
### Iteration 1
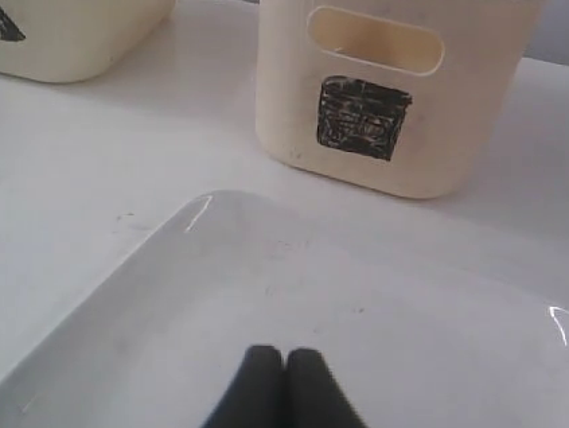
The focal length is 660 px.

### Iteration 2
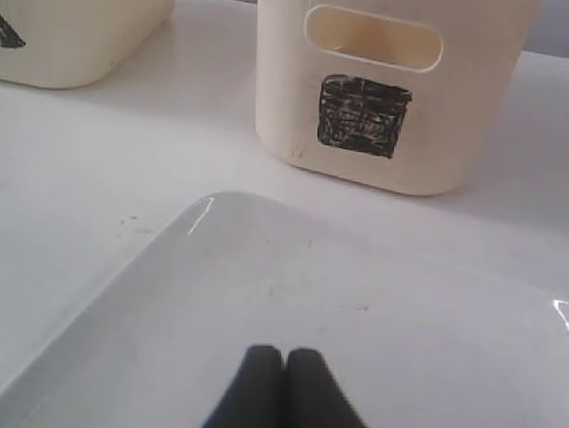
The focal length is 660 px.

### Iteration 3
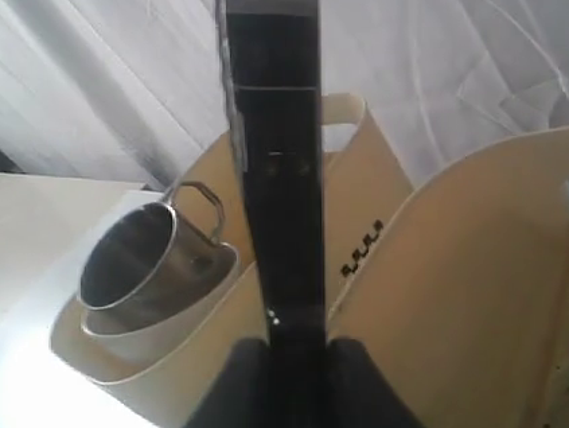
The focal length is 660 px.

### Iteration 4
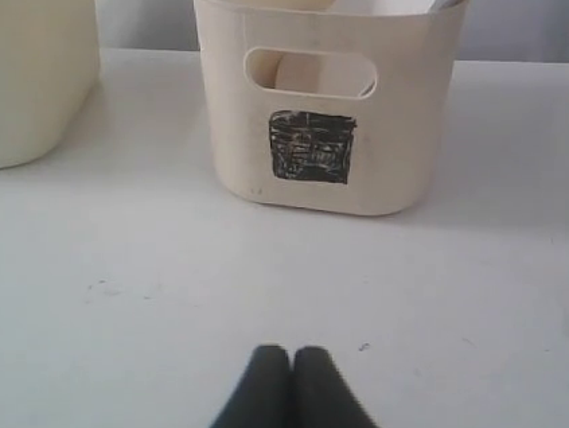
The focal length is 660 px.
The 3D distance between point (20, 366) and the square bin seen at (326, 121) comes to 9.0 inches.
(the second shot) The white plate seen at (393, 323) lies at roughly 14.3 inches from the camera.
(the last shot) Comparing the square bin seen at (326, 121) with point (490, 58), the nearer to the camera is the square bin seen at (326, 121).
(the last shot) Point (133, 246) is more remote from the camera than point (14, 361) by 3.5 inches.
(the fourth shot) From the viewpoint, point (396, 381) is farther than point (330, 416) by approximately 10.4 inches.
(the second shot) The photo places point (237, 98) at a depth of 22.6 inches.
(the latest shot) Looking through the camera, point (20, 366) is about 14.1 inches away.
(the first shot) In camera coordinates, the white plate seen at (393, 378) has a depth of 13.2 inches.
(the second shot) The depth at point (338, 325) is 14.2 inches.
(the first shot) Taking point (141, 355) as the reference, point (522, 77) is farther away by 13.0 inches.
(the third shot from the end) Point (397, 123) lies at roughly 16.8 inches from the camera.
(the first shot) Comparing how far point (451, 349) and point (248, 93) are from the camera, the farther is point (248, 93).
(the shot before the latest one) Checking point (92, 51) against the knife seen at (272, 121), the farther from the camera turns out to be point (92, 51).
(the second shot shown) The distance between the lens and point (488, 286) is 15.3 inches.
